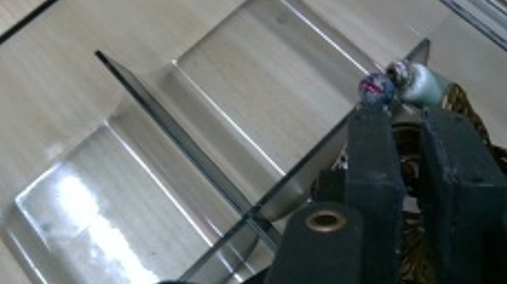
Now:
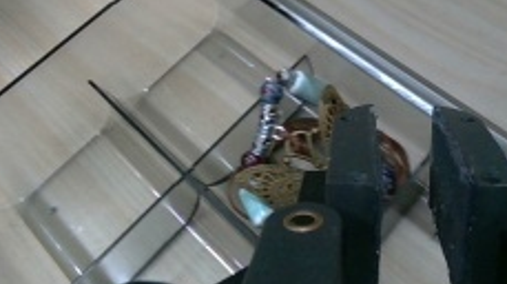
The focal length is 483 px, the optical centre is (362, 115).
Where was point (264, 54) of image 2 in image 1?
[342, 21]
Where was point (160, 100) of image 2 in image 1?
[196, 79]
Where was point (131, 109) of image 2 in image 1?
[154, 91]
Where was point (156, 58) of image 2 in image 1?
[190, 19]
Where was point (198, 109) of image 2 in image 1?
[248, 96]
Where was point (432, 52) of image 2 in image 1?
out of view
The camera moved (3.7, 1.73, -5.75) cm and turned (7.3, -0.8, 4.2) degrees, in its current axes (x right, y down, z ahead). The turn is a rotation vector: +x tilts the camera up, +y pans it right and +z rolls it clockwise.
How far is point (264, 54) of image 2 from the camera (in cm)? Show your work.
In image 1: (342, 21)
Lens distortion: small
Without the rotation = (342, 21) rotated by (-7.3, 0.8, -4.2) degrees = (345, 85)
Disparity in x = 345 - 264 = 81 px
Pixels from centre = 345 - 362 = -17 px
Depth = (focal length * move right - pixels from centre * move ahead) / disparity = (483 * 3.7 - (-17) * (-5.75)) / 81 = (1787.1 - 97.75) / 81 = 1689.35 / 81 = 20.9 cm
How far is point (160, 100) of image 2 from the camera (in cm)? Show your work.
In image 1: (196, 79)
Lens distortion: small
Without the rotation = (196, 79) rotated by (-7.3, 0.8, -4.2) degrees = (204, 153)
Disparity in y = 153 - 100 = 53 px
Pixels from centre = 153 - 115 = 38 px
Depth = (focal length * move down - pixels from centre * move ahead) / disparity = (483 * 1.73 - 38 * (-5.75)) / 53 = (835.59 - (-218.5)) / 53 = 1054.09 / 53 = 19.9 cm
